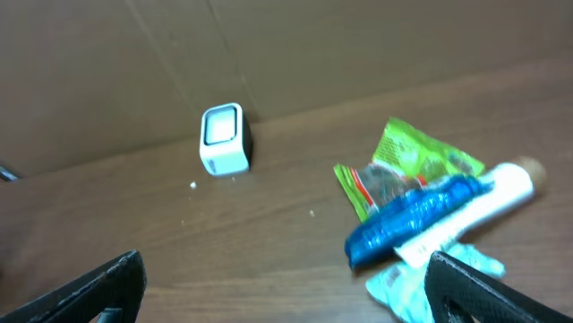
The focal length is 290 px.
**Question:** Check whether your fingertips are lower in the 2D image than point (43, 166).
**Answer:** yes

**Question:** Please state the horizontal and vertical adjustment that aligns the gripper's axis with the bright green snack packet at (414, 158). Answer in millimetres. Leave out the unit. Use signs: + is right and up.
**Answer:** (191, -104)

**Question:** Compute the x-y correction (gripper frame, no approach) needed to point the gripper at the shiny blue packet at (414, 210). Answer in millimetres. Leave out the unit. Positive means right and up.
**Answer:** (158, -130)

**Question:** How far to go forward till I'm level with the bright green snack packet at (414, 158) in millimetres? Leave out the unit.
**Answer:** 320

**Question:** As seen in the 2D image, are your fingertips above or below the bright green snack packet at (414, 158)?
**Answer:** below

